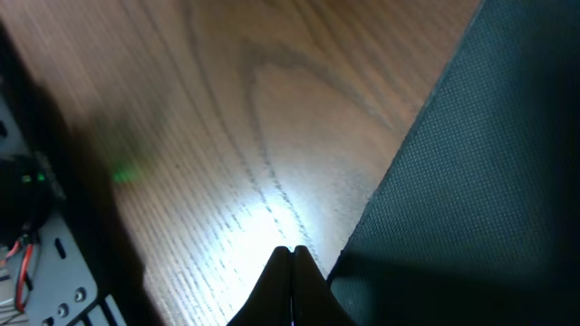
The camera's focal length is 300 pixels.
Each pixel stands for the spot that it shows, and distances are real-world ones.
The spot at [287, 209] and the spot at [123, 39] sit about 186 mm from each other.
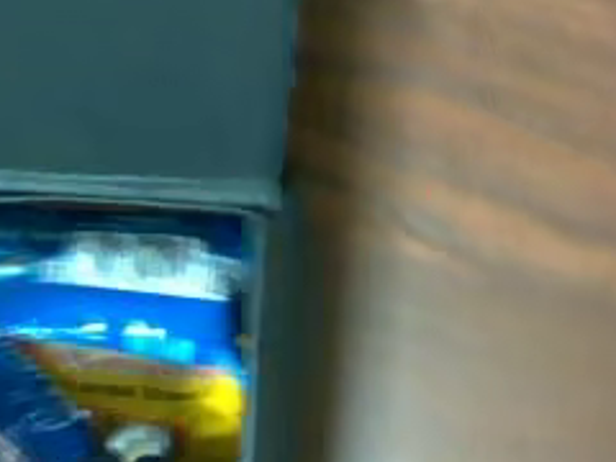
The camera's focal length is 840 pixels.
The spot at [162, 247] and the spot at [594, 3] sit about 146 mm from each other.
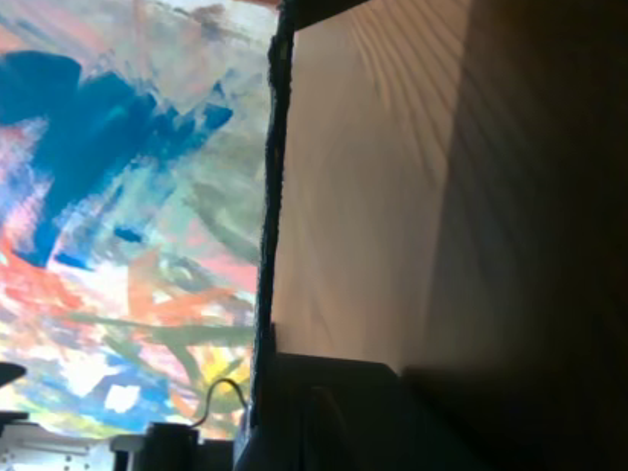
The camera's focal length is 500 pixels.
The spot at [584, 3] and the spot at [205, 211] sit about 923 mm from each other.
